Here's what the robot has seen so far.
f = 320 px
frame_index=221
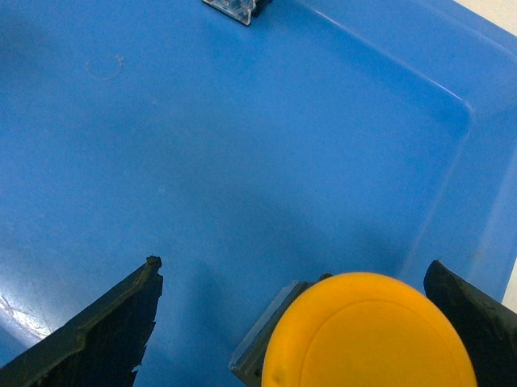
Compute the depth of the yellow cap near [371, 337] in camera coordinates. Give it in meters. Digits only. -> 0.061
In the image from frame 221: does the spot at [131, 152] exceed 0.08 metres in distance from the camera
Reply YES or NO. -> YES.
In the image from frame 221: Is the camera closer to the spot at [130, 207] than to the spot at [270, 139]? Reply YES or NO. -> YES.
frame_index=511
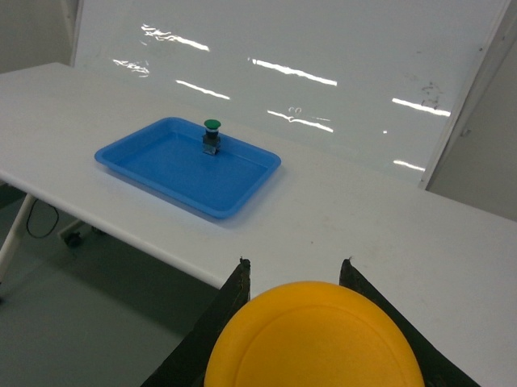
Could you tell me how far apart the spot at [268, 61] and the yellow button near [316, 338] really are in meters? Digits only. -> 0.889
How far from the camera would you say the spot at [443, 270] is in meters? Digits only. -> 0.580
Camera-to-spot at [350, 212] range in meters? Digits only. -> 0.667
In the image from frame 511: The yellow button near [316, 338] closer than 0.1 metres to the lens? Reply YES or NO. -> YES.
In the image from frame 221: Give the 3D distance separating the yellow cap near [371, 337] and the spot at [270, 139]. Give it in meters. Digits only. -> 0.110
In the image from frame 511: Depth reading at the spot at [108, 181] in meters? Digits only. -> 0.625
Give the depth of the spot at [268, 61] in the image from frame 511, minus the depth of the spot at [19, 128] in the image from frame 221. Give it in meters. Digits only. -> 0.719
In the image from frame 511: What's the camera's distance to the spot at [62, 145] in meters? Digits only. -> 0.697
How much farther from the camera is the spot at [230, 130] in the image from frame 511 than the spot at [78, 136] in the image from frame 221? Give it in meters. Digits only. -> 0.724
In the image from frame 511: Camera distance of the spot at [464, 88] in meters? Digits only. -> 0.733
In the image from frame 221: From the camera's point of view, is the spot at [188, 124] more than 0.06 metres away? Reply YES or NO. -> YES.
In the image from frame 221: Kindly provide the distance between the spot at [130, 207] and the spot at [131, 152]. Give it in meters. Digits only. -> 0.026
